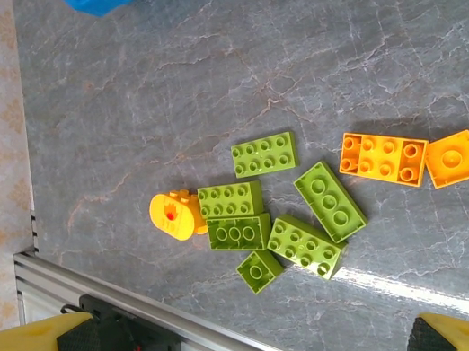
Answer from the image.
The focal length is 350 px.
In this photo, the way the lime green brick near x=295, y=240 must go, left or right, to reach the orange brick near x=452, y=158 is right.
The answer for where the orange brick near x=452, y=158 is vertically in the image relative to the lime green brick near x=295, y=240 is up.
